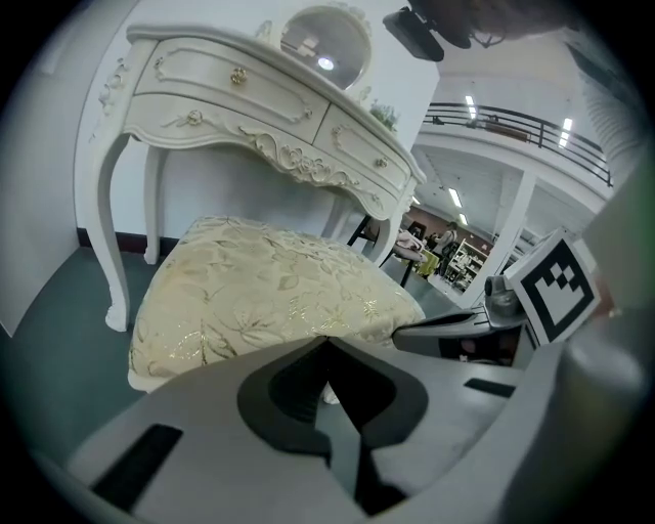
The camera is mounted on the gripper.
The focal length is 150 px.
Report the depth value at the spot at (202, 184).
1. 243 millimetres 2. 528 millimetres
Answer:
2.
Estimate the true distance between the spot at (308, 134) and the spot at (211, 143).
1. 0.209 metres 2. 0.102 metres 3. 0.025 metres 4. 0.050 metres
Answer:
1.
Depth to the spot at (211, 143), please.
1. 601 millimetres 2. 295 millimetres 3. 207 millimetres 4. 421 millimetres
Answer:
3.
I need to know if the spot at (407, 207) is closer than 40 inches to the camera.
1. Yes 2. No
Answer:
1.
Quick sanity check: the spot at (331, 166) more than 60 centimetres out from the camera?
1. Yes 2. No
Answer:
2.
